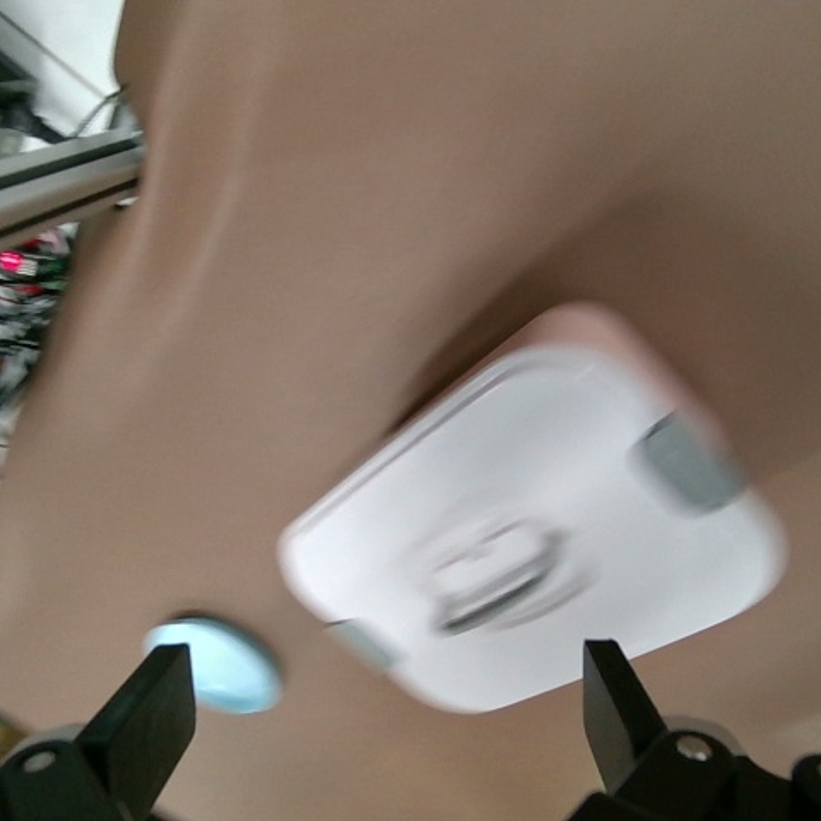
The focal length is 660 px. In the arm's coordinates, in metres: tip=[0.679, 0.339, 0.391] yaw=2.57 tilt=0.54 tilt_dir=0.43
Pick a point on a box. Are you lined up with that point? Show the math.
Box: pixel (565, 498)
Where the gripper would land: (573, 217)
Gap right in the picture ≈ 0.026 m
Gap up in the picture ≈ -0.133 m
Picture right, in the arm's axes = (cos(yaw), sin(yaw)) = (cos(2.57), sin(2.57)) = (-0.841, 0.541)
Picture up, in the arm's axes = (-sin(yaw), cos(yaw)) = (-0.541, -0.841)
Move = gap right × picture right + gap up × picture up = 0.026 × (-0.841, 0.541) + (-0.133) × (-0.541, -0.841) = (0.050, 0.126) m
Target = tip + move = (0.679, 0.339) + (0.050, 0.126) = (0.729, 0.465) m
Distance to move = √(0.050² + 0.126²) = 0.136 m
Lined up (within 0.02 m)? 0.136 ≥ 0.02, so no
